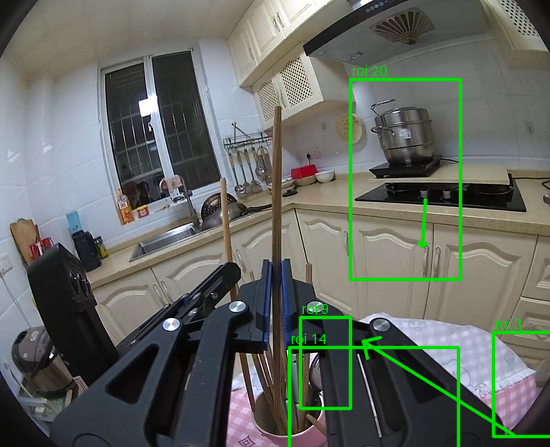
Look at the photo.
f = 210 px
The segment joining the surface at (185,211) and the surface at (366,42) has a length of 159.8 cm.
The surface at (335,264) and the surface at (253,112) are 139.2 cm apart.
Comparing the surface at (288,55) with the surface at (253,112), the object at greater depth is the surface at (253,112).
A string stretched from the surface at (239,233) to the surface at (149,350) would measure 106.6 cm.
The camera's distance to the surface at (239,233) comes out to 110.5 cm.
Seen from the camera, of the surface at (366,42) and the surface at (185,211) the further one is the surface at (185,211).
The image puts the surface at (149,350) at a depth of 5.2 cm.
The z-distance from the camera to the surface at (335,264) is 111.9 cm.
